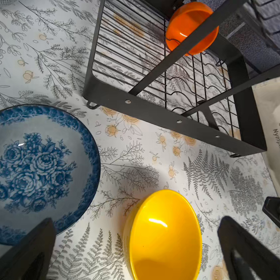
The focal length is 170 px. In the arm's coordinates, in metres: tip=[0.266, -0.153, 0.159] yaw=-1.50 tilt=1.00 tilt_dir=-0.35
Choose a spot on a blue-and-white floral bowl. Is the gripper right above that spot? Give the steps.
Blue-and-white floral bowl: pixel (24, 172)
Going straight down, the gripper lands at: (73, 214)
Offset right in the image ≈ -0.061 m
Offset up in the image ≈ 0.041 m
Image right, in the arm's axes = (cos(yaw), sin(yaw)) = (cos(-1.50), sin(-1.50)) = (0.071, -0.997)
Image up, in the arm's axes = (-sin(yaw), cos(yaw)) = (0.997, 0.071)
Move = offset right · image right + offset up · image up = -0.061 · (0.071, -0.997) + 0.041 · (0.997, 0.071) = (0.037, 0.064) m
Target = tip + move = (0.266, -0.153) + (0.037, 0.064) = (0.303, -0.089) m
Length of the move = √(0.037² + 0.064²) = 0.074 m
Lined up (within 0.02 m)? 0.074 ≥ 0.02, so no
